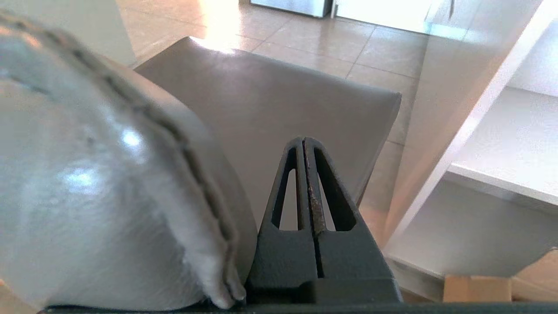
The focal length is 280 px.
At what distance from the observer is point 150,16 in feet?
5.84

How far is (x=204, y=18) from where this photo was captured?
1805 mm

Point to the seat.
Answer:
[283,100]

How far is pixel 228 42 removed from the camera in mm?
1626

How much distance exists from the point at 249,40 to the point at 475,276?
60.18 inches

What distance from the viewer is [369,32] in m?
1.82

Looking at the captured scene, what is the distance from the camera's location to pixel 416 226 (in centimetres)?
75.6

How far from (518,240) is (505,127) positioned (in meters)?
0.42

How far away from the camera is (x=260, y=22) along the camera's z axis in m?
1.81

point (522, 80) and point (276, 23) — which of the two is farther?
point (276, 23)

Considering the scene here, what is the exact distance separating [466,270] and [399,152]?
0.53 m

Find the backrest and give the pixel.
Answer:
[109,174]

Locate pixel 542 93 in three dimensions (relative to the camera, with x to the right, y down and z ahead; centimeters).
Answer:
(56.2, -14.0, 60.2)

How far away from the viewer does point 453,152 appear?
1.521ft

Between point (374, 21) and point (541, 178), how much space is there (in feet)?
6.08

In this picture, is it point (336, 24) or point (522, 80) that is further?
point (336, 24)

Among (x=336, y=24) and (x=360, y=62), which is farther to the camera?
(x=336, y=24)

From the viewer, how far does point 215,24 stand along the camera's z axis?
176.0 cm

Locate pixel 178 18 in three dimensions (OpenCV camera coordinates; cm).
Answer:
(-66.5, -89.5, 178.2)
